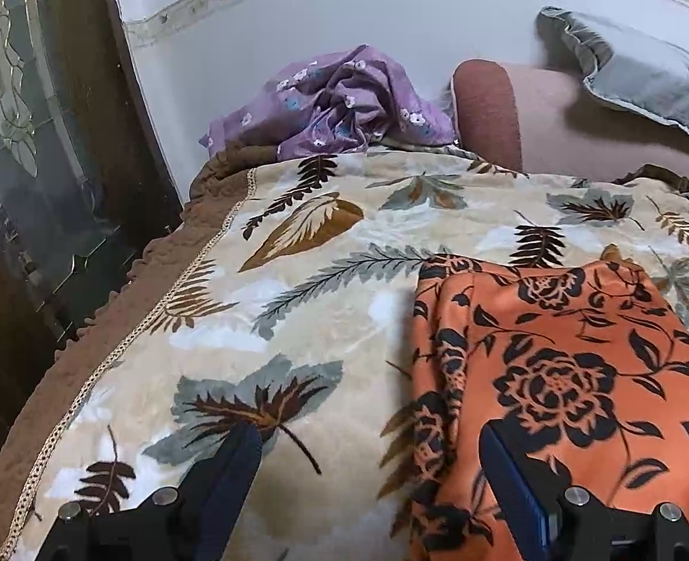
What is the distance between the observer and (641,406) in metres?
0.14

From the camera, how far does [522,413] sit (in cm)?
16.2

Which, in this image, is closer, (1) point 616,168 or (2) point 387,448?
(2) point 387,448

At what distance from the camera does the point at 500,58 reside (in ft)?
2.23

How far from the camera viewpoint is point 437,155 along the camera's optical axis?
0.56 m

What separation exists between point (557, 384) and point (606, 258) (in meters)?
0.18

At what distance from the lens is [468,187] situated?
0.50 meters

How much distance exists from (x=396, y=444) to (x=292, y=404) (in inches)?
3.20

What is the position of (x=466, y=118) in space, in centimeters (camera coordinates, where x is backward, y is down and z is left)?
(-59.2, -31.0, -21.9)

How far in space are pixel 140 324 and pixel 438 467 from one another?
37.4 centimetres

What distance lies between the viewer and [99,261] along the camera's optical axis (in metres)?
0.77

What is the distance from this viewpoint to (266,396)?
0.850 ft

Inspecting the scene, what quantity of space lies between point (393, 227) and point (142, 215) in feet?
2.69

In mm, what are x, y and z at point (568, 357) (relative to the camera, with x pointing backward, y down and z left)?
(-180, 42, -134)

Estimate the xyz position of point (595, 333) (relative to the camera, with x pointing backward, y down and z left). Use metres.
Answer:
(-0.197, 0.030, -0.171)

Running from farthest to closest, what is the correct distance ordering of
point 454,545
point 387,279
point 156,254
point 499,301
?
point 156,254, point 387,279, point 499,301, point 454,545

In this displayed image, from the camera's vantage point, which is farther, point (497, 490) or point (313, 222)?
point (313, 222)

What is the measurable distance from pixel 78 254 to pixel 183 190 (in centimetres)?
42.6

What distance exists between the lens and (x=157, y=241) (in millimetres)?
527

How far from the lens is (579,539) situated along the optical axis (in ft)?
0.15

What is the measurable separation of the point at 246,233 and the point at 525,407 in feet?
1.45

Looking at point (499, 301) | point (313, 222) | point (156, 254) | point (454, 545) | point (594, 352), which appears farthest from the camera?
point (156, 254)

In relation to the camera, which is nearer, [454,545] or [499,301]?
[454,545]
